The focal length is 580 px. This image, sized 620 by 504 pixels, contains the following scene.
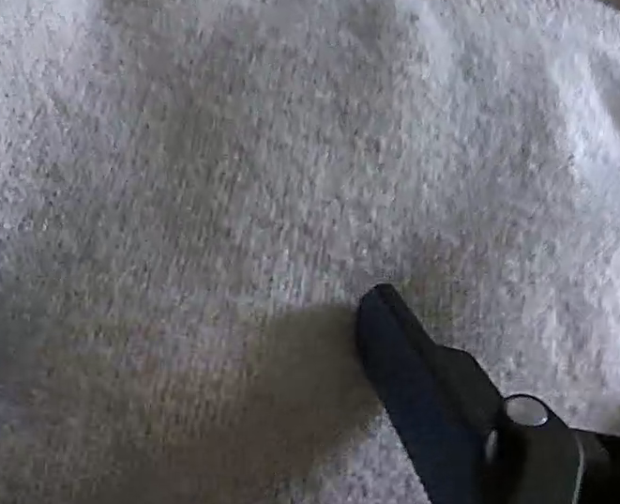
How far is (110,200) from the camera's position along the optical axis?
0.117 meters

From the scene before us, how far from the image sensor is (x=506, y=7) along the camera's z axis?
0.183m

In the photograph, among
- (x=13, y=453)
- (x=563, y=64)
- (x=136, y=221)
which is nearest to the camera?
(x=13, y=453)

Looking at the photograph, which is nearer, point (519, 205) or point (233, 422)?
point (233, 422)

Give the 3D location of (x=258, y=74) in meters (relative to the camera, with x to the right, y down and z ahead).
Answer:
(-0.012, -0.043, 0.137)

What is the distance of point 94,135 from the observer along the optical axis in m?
0.121

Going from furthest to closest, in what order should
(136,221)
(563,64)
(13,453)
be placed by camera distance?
(563,64)
(136,221)
(13,453)

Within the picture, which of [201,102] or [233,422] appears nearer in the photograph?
[233,422]

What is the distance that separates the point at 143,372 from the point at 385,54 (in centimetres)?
10.2

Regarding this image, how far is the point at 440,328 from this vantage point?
130 millimetres

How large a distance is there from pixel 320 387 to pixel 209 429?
0.024m

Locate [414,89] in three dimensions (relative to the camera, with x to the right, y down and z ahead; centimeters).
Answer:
(2.9, -4.1, 14.8)

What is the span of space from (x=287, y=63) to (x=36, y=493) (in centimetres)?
11.5

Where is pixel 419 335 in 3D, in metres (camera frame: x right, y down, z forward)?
(0.020, 0.015, 0.103)

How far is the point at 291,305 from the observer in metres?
0.121

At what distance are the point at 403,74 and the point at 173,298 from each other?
0.277 ft

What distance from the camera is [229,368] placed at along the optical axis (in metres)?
0.113

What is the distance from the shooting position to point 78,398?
10.2cm

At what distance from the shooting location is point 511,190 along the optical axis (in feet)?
0.483

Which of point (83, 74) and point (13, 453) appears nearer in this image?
point (13, 453)

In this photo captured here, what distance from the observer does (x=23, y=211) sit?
11.0cm

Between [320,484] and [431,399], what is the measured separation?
0.034 metres

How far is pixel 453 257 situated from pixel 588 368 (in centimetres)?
5.0
